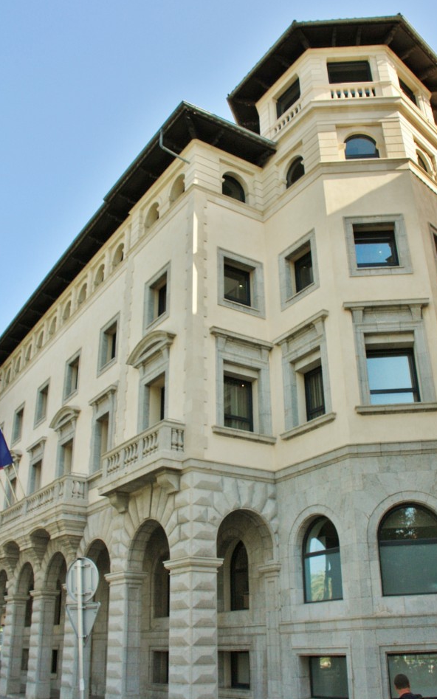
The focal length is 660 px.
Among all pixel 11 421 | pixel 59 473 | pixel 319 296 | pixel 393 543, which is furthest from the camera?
pixel 11 421

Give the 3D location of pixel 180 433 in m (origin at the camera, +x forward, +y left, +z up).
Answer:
(21.00, 1.20, -2.66)

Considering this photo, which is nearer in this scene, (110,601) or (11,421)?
(110,601)

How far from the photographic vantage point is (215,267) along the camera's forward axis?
2388 cm

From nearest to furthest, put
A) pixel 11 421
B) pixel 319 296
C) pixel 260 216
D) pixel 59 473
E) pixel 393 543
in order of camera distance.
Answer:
pixel 393 543 < pixel 319 296 < pixel 260 216 < pixel 59 473 < pixel 11 421

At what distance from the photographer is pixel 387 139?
79.7 feet

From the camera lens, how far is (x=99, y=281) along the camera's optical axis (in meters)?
33.3

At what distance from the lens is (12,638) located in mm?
31564

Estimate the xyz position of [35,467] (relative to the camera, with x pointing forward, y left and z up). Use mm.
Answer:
(35162, 9690, -6240)

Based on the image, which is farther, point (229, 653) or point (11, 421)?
point (11, 421)

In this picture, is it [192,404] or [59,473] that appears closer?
[192,404]

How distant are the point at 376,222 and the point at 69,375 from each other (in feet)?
58.4

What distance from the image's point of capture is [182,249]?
24.7m

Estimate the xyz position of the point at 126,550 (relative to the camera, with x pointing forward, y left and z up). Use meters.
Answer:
(22.83, 3.16, -6.89)

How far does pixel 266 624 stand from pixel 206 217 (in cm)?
1416

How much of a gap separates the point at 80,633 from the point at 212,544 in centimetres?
888

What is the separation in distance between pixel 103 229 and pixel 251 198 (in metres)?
9.00

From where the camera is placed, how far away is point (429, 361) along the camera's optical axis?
65.6 ft

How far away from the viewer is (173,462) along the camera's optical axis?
66.4 ft

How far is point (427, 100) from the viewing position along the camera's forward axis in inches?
1127

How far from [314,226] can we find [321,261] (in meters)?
1.61

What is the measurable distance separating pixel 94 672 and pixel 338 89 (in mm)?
25051

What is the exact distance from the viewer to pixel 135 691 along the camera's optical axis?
21.3m
